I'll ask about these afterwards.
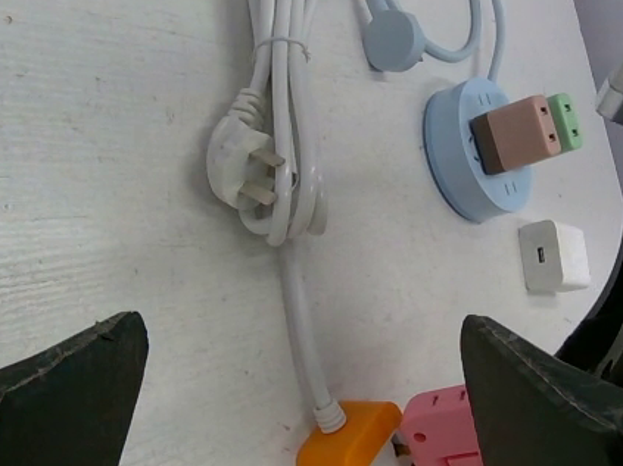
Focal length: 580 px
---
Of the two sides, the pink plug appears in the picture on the right.
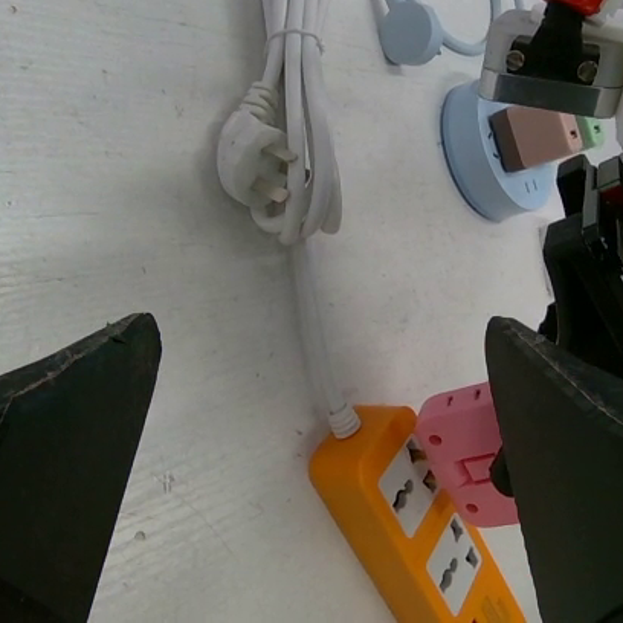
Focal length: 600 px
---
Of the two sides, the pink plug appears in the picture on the right.
